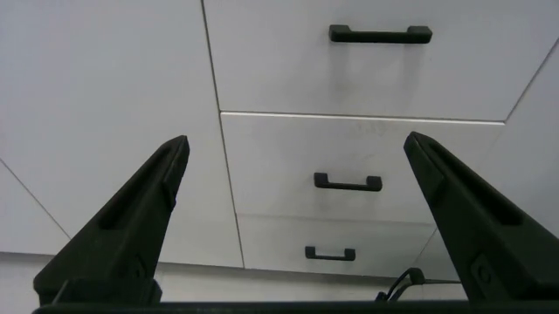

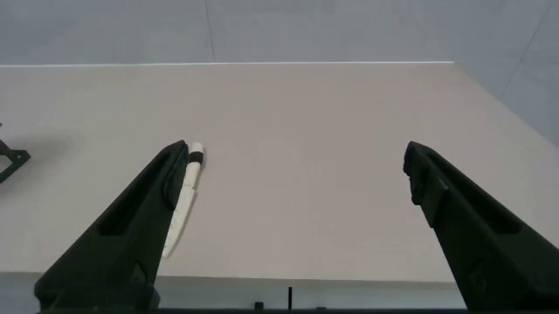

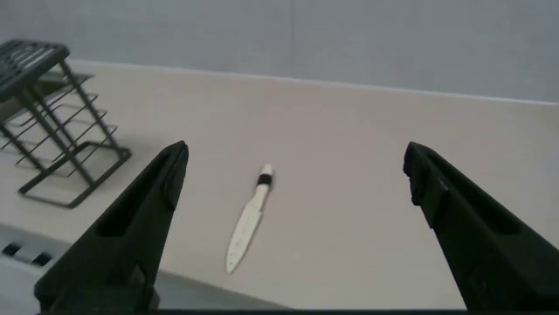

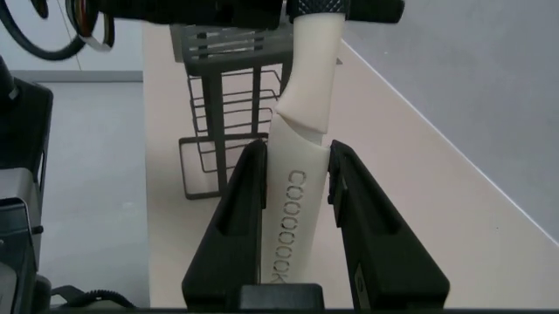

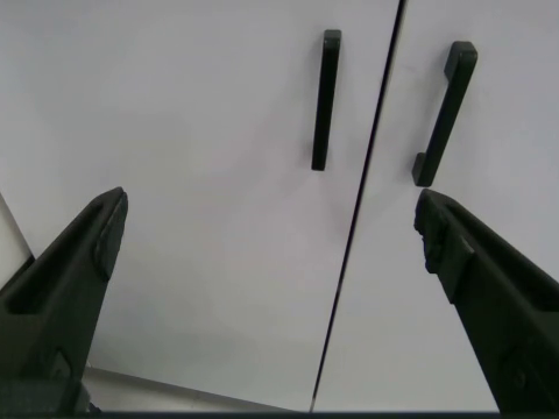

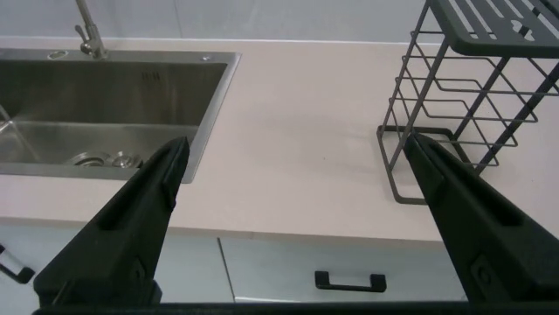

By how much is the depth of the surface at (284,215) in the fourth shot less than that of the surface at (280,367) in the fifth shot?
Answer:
0.430 m
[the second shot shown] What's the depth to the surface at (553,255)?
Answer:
Approximately 0.068 m
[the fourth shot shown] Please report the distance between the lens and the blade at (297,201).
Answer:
Approximately 0.119 m
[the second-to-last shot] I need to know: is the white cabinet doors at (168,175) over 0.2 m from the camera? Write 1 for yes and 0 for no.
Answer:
1
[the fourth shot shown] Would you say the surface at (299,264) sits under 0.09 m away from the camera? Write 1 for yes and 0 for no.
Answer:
0
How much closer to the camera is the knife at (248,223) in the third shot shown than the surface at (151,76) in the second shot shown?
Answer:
0.258 m
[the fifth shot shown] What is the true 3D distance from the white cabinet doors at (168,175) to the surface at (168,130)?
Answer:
Approximately 0.049 m
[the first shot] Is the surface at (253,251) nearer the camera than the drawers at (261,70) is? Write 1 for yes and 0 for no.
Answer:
0
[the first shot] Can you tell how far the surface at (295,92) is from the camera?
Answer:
Approximately 0.352 m
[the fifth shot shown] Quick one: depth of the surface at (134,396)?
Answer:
Approximately 0.631 m
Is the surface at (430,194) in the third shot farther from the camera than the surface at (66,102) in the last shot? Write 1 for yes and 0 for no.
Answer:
0
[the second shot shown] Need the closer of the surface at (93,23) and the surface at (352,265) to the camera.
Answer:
The surface at (352,265)
